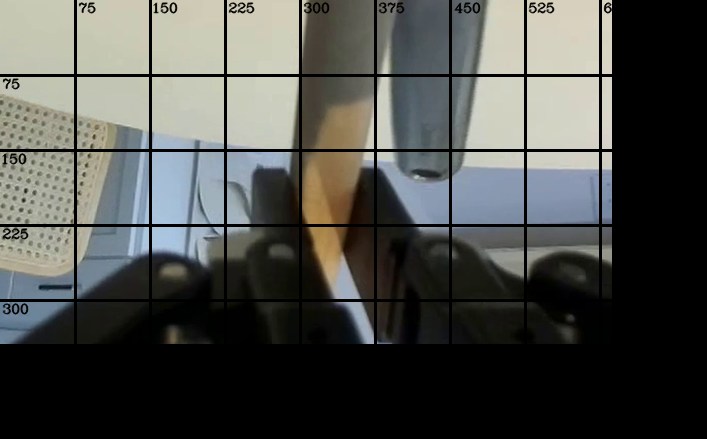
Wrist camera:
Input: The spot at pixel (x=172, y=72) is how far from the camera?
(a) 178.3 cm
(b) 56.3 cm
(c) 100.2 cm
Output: (b) 56.3 cm
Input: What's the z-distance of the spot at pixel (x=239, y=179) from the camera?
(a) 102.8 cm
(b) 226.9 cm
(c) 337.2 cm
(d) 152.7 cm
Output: (b) 226.9 cm
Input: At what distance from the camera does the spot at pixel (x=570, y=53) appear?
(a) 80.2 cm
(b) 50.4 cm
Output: (b) 50.4 cm
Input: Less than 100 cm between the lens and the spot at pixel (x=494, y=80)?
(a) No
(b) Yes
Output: (b) Yes
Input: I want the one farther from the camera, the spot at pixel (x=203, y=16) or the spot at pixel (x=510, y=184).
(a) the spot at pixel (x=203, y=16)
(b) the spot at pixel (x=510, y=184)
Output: (b) the spot at pixel (x=510, y=184)
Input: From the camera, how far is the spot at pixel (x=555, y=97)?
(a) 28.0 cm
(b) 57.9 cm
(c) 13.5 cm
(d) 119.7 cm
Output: (b) 57.9 cm
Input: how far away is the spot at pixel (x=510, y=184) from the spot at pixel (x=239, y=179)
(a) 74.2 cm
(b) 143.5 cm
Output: (a) 74.2 cm
